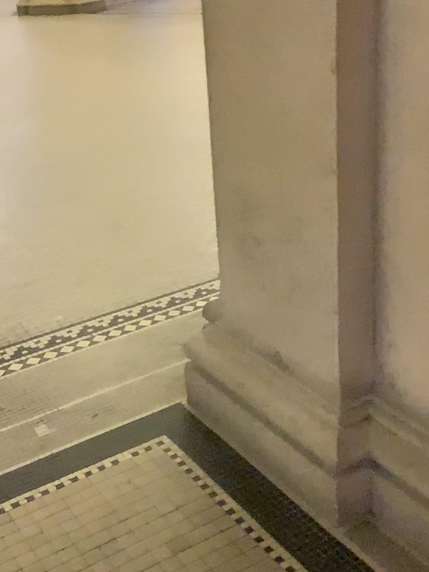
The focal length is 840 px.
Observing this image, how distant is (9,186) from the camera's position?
15.6 ft

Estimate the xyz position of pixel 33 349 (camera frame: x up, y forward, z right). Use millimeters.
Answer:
(-221, 2988, -638)

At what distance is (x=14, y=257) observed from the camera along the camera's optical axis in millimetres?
3802

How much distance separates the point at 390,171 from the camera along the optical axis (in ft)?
5.96

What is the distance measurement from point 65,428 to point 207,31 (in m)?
1.22

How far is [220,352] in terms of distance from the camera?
2.41m

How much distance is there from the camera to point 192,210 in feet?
13.8

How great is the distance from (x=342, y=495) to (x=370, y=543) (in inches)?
4.8

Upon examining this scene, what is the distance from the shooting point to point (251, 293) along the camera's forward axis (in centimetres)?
227

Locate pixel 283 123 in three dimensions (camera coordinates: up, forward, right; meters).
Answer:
(0.38, 1.92, 0.16)

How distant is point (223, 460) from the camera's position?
234 cm

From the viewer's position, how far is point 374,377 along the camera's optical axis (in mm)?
2059

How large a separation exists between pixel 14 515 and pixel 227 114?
114cm

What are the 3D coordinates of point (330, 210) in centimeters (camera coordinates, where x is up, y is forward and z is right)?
(17, 187, 26)

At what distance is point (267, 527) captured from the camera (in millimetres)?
2053
